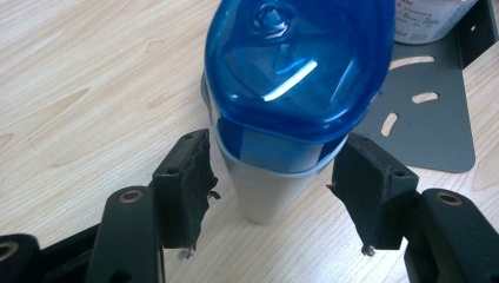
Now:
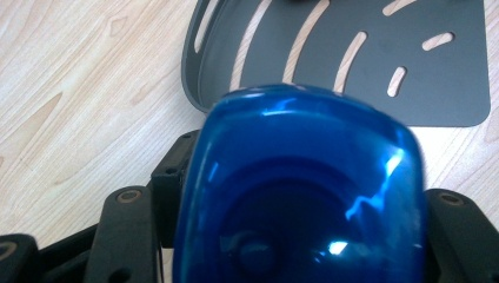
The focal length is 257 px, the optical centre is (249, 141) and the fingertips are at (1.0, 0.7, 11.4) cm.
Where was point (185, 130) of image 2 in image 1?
[189, 132]
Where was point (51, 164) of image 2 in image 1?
[55, 147]
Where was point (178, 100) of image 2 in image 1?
[192, 110]
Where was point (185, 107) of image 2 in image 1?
[195, 117]
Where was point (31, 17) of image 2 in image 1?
[83, 29]
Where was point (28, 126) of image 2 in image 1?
[48, 111]
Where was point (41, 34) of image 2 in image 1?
[88, 42]
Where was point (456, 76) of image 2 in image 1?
[442, 127]
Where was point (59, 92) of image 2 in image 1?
[86, 88]
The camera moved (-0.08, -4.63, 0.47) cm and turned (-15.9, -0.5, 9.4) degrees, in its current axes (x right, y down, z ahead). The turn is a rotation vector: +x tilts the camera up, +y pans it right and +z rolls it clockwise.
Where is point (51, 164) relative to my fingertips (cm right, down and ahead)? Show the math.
Match in image 1: (55, 147)
Lens distortion: small
With the camera's turn undone = (55, 147) rotated by (15.9, 0.5, -9.4) degrees = (53, 107)
Shift in y = 107 - 164 = -57 px
Pixels from centre = 107 - 141 = -34 px
Depth = (focal length * move down - pixels from centre * move ahead) / shift = (257 * (-4.63) - (-34) * 0.47) / (-57) = (-1189.91 - (-15.98)) / (-57) = -1173.93 / (-57) = 20.6 cm
Right of the camera ~ -16.2 cm
Down from the camera ~ 1.8 cm
Offset = (right, down, depth) - fingertips = (-16.2, 1.8, 20.6) - (1.0, 0.7, 11.4) = (-17.2, 1.1, 9.2) cm
Would closing now pinch that exact spot? no
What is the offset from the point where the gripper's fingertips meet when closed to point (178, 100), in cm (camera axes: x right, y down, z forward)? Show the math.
Match in image 1: (192, 110)
Lens distortion: small
With the camera's turn undone = (192, 110) rotated by (15.9, 0.5, -9.4) degrees = (180, 44)
Shift in y = 44 - 100 = -56 px
Pixels from centre = 44 - 141 = -97 px
Depth = (focal length * move down - pixels from centre * move ahead) / shift = (257 * (-4.63) - (-97) * 0.47) / (-56) = (-1189.91 - (-45.59)) / (-56) = -1144.32 / (-56) = 20.4 cm
Right of the camera = (x - centre x) * depth / focal length = (178 - 249) * 20.4 / 257 = -5.6 cm
Down from the camera = (y - centre y) * depth / focal length = (100 - 141) * 20.4 / 257 = -3.3 cm
Offset = (right, down, depth) - fingertips = (-5.6, -3.3, 20.4) - (1.0, 0.7, 11.4) = (-6.6, -4.0, 9.0) cm
Would closing now pinch that exact spot? no
